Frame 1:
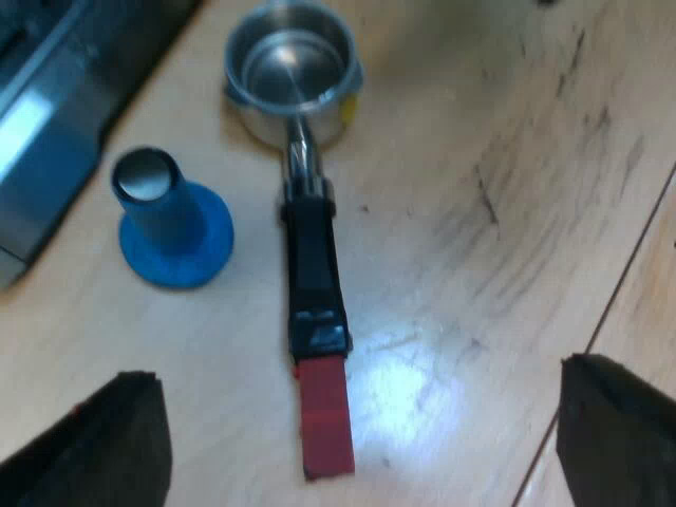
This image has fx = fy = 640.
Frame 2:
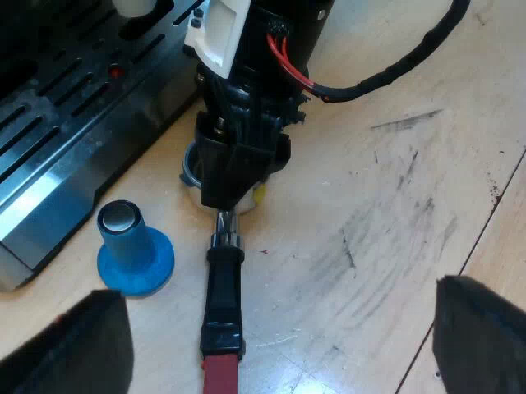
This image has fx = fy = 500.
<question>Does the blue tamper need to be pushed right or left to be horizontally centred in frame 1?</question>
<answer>right</answer>
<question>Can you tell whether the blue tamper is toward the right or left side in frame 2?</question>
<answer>left</answer>
